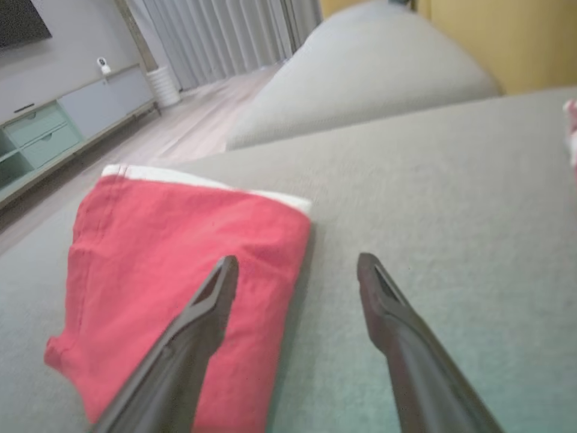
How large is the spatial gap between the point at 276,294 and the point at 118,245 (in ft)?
0.368

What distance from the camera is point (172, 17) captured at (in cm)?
357.3

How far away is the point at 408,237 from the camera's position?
0.193 meters

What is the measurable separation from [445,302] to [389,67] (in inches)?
23.93

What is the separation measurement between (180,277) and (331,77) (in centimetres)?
63.1

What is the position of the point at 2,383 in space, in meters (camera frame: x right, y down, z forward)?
(-0.227, 0.132, 0.218)

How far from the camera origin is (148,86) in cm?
294.8

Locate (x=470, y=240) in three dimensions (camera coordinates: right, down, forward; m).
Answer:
(0.111, 0.015, 0.176)

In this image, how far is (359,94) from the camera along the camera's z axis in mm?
586

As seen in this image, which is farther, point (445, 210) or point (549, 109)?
point (549, 109)

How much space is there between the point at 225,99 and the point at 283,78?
2.112m

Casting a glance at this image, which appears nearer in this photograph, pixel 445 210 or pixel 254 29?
pixel 445 210

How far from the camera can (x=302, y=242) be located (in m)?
0.195

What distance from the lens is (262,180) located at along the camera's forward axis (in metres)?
0.323

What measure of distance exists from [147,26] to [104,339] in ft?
13.965

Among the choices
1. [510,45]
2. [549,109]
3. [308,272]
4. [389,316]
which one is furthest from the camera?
[510,45]

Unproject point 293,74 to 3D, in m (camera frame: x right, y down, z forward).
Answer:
(0.015, -0.387, 0.843)

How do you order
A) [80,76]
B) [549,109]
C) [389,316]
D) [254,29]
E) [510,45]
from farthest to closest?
1. [254,29]
2. [80,76]
3. [510,45]
4. [549,109]
5. [389,316]

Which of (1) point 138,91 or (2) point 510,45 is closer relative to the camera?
(2) point 510,45

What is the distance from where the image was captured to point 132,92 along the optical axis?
9.070 ft

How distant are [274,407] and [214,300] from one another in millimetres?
92

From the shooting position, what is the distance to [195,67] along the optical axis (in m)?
3.851

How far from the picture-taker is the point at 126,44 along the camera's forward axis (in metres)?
3.164
